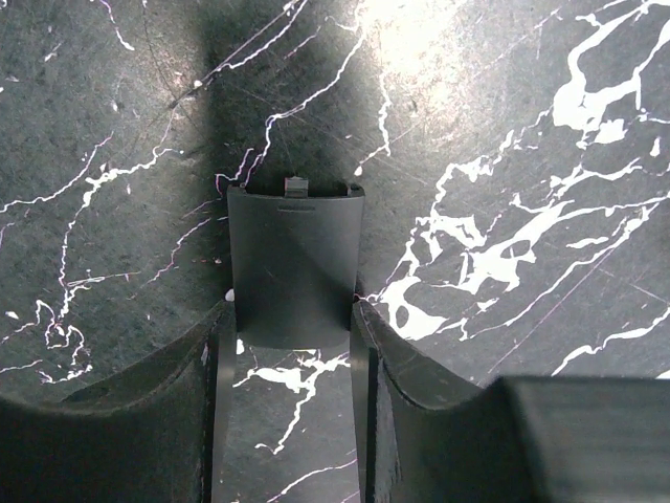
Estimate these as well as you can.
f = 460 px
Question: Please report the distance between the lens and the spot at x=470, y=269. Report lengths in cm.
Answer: About 14.8 cm

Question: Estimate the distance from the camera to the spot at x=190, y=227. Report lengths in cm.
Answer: About 13.3 cm

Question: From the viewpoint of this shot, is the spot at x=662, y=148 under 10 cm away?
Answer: No

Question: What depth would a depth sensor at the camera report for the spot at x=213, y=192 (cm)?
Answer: About 12.7 cm

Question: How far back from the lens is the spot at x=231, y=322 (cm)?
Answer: About 11.8 cm

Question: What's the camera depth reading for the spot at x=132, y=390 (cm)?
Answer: About 7.3 cm

